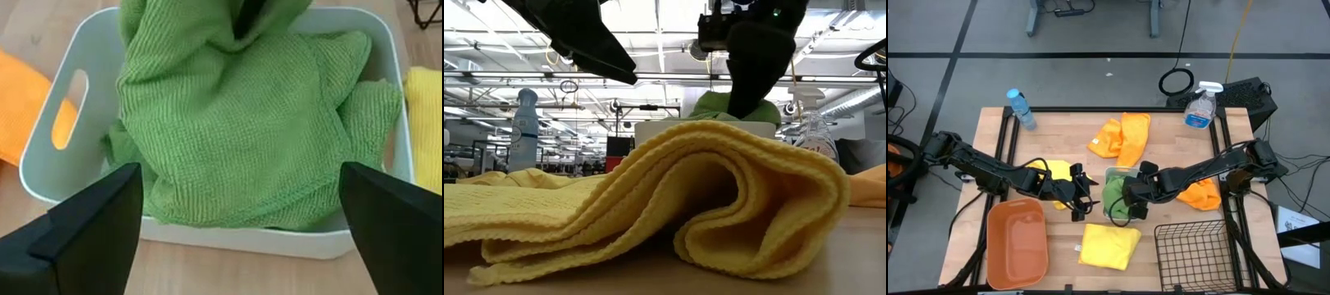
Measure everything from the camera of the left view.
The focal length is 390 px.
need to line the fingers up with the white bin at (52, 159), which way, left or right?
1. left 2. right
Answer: 1
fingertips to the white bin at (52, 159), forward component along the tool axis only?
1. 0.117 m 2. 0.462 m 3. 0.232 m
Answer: 1
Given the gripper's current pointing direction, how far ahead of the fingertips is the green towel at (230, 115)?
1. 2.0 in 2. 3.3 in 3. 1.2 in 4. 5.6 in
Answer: 2
